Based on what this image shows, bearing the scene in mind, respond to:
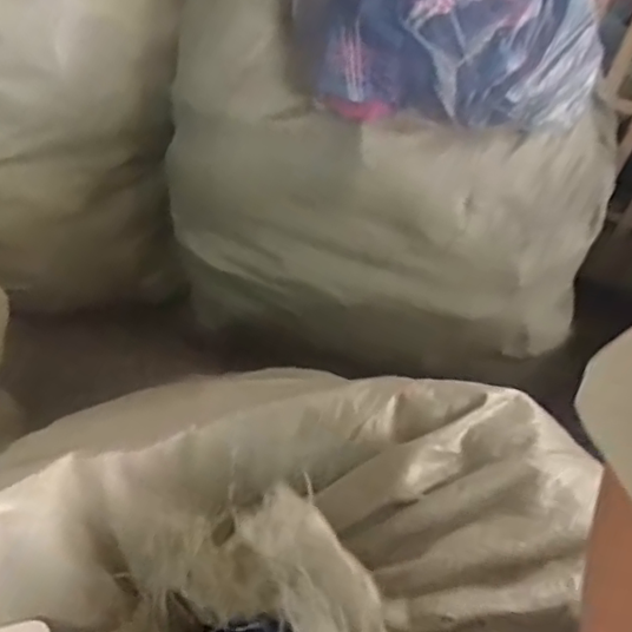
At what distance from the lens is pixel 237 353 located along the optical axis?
4.162ft

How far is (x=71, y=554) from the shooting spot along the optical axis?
2.262 ft

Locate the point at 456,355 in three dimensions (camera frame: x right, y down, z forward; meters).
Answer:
(0.235, 0.068, 1.187)

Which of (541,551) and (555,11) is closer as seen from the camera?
(541,551)

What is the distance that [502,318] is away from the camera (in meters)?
1.10

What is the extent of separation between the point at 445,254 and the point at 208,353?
49.0 cm

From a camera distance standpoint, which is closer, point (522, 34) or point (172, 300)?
point (522, 34)

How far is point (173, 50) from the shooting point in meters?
1.06

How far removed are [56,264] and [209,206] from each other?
418 millimetres

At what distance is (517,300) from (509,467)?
45.0 cm

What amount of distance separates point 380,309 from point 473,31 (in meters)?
0.43

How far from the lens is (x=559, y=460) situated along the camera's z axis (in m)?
0.69

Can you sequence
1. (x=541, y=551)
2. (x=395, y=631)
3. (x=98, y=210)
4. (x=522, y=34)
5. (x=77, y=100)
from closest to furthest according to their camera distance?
1. (x=395, y=631)
2. (x=541, y=551)
3. (x=522, y=34)
4. (x=77, y=100)
5. (x=98, y=210)

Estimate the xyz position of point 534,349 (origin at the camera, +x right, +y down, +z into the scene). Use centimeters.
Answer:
(35.1, 5.6, 114.6)

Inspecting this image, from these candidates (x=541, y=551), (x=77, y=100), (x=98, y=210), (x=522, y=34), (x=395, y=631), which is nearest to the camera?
(x=395, y=631)

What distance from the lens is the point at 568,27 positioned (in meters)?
0.95

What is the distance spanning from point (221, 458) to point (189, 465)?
35mm

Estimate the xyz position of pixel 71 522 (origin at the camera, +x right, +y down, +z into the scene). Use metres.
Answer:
(-0.255, 0.216, 0.694)

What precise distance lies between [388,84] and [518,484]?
1.840ft

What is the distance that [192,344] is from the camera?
1.30m

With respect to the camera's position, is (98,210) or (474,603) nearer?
(474,603)

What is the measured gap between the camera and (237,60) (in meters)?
1.03

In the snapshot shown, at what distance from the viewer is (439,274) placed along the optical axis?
1.07 m
